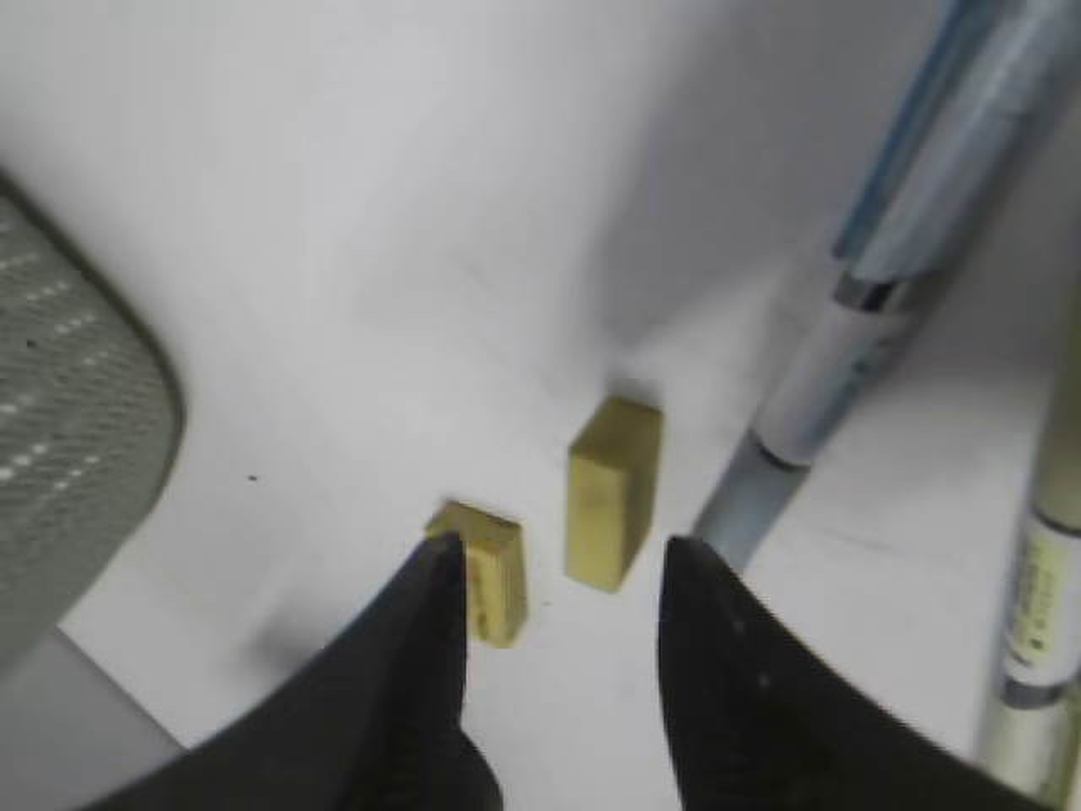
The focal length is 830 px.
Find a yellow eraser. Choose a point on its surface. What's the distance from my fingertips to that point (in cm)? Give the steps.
Where the fingertips would meet: at (560, 619), depth ~ 12.0 cm
Yellow eraser: at (617, 448), depth ~ 16.0 cm
Forward = object depth - fingertip depth = 16.0 - 12.0 = 4.0 cm
Right of the fingertips ~ 1.2 cm
Down from the fingertips ~ -2.1 cm
Distance = sqrt(forward**2 + right**2 + down**2) = sqrt(4.0**2 + 1.2**2 + (-2.1)**2) = 4.7 cm
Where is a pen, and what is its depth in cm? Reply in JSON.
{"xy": [1007, 85], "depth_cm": 11.3}
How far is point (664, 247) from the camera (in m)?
0.150
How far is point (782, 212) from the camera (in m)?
0.136
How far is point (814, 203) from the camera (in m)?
0.133
